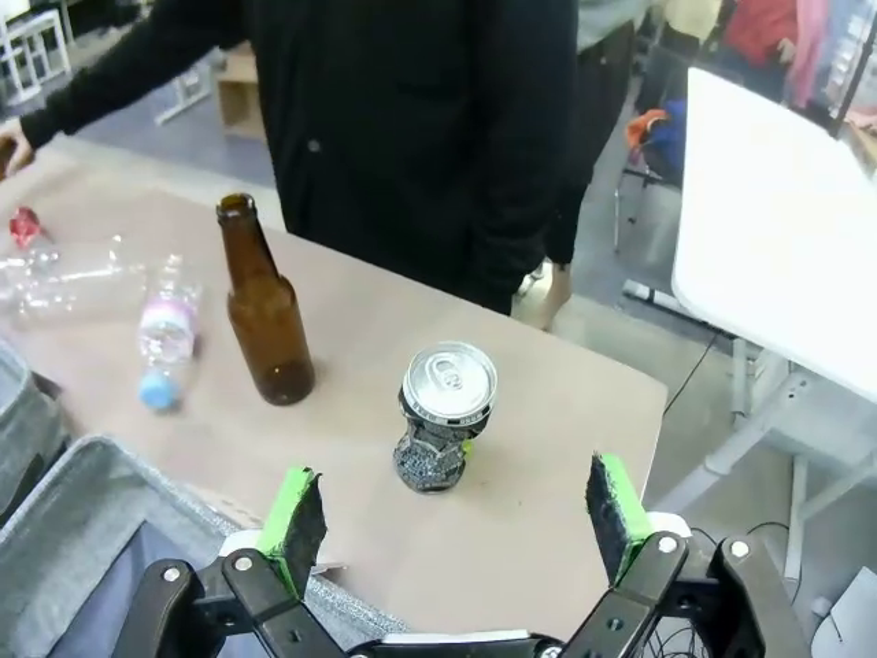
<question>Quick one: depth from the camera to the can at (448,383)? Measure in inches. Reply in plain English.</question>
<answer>The depth of the can at (448,383) is 11.7 in.</answer>
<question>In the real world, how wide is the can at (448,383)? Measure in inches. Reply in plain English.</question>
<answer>Width-wise, the can at (448,383) comes in at 2.1 in.</answer>
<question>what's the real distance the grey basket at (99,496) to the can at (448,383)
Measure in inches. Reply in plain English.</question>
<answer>A straight line from the grey basket at (99,496) to the can at (448,383) would be 11.5 in long.</answer>
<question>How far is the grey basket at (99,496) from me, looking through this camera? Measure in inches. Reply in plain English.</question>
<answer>The depth of the grey basket at (99,496) is 12.4 in.</answer>
